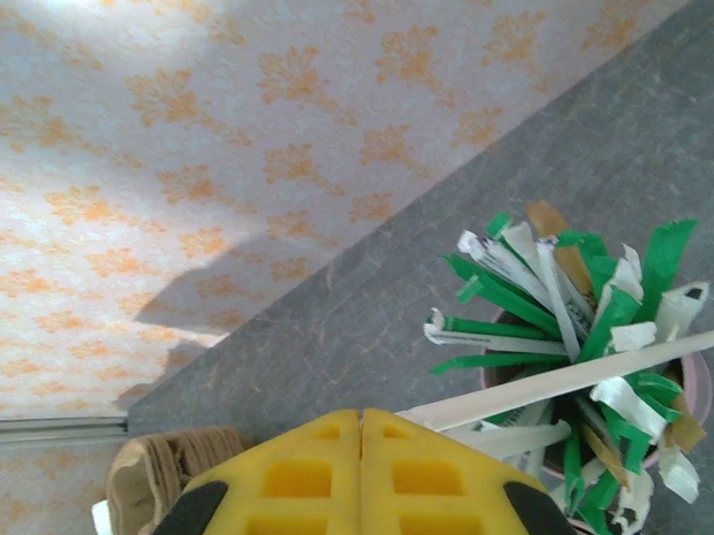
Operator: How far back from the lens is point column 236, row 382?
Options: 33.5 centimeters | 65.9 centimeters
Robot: 65.9 centimeters
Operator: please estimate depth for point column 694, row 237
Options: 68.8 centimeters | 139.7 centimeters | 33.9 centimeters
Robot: 33.9 centimeters
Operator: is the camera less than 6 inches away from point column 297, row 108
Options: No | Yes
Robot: No
